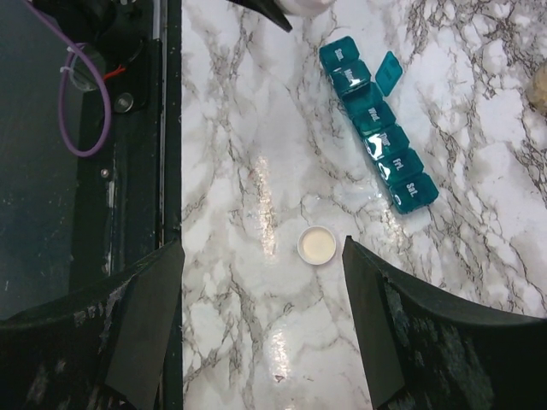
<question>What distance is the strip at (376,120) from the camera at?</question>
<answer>33.7 centimetres</answer>
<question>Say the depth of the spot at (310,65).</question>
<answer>40.3 centimetres</answer>
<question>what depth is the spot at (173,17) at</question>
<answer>48.2 centimetres</answer>
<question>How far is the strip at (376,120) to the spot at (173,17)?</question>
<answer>34.4 centimetres</answer>
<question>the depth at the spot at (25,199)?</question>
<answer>47.6 centimetres</answer>
